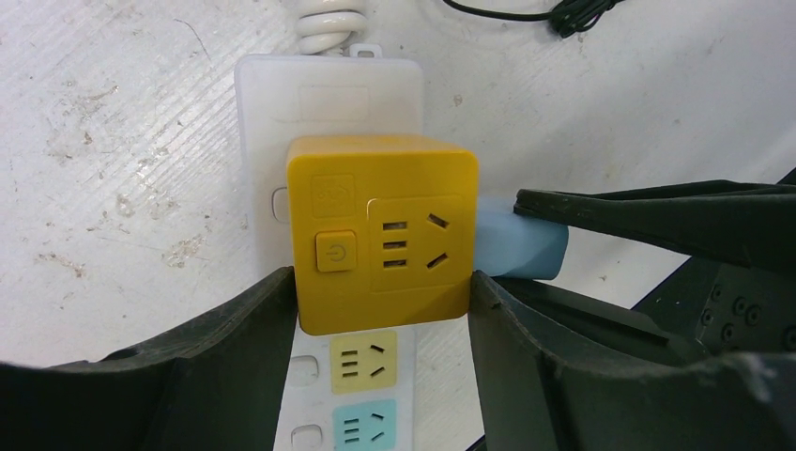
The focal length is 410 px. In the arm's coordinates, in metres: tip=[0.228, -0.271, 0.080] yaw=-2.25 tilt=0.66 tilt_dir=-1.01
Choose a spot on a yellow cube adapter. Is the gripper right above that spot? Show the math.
Yellow cube adapter: at (382, 190)
Going straight down, the gripper lands at: (381, 276)
Offset right in the picture ≈ -0.003 m
Offset up in the picture ≈ 0.034 m
Picture right, in the arm's axes = (cos(yaw), sin(yaw)) = (cos(-2.25), sin(-2.25)) = (-0.628, -0.778)
Picture up, in the arm's axes = (-sin(yaw), cos(yaw)) = (0.778, -0.628)
Move = offset right × picture right + offset up × picture up = -0.003 × (-0.628, -0.778) + 0.034 × (0.778, -0.628) = (0.028, -0.019) m
Target = tip + move = (0.228, -0.271) + (0.028, -0.019) = (0.256, -0.290) m
Distance to move = √(0.028² + (-0.019)²) = 0.034 m
Lined up (within 0.02 m)? 0.034 ≥ 0.02, so no
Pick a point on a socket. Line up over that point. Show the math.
Socket: at (363, 352)
Going straight down, the gripper lands at: (381, 276)
Offset right in the picture ≈ -0.001 m
Offset up in the picture ≈ -0.058 m
Picture right, in the arm's axes = (cos(yaw), sin(yaw)) = (cos(-2.25), sin(-2.25)) = (-0.628, -0.778)
Picture up, in the arm's axes = (-sin(yaw), cos(yaw)) = (0.778, -0.628)
Move = offset right × picture right + offset up × picture up = -0.001 × (-0.628, -0.778) + (-0.058) × (0.778, -0.628) = (-0.044, 0.037) m
Target = tip + move = (0.228, -0.271) + (-0.044, 0.037) = (0.184, -0.234) m
Distance to move = √((-0.044)² + 0.037²) = 0.057 m
Already lined up (within 0.02 m)? 0.057 ≥ 0.02, so no
